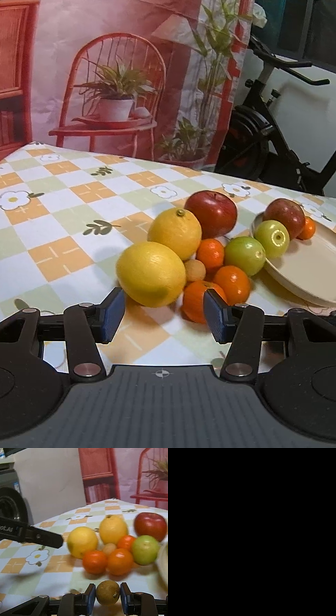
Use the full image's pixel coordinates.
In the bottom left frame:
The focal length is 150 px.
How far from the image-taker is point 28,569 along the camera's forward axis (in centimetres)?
26.8

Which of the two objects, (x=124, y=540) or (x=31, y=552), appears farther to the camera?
(x=31, y=552)

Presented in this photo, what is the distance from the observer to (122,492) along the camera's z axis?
0.865 meters

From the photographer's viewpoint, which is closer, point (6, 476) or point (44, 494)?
point (6, 476)

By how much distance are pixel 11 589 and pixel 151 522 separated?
0.270 meters

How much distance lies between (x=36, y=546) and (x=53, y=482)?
0.995 m

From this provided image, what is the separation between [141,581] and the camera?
7.42 inches

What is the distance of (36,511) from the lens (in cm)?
136.2

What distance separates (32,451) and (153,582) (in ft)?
4.491

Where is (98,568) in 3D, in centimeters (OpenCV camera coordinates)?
(2.1, 5.1, 20.9)

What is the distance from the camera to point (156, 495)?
0.832 meters

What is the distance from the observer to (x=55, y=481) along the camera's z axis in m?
1.223

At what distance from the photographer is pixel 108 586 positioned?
0.413 ft

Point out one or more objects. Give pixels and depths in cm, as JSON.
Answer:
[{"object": "small brown round fruit", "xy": [107, 593], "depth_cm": 12.3}]

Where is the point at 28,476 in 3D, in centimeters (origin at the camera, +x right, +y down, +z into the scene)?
(-50.6, -50.1, 123.4)

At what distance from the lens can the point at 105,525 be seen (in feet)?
0.856

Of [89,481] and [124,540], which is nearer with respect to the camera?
[124,540]

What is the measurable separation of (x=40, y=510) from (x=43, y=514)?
0.050 m
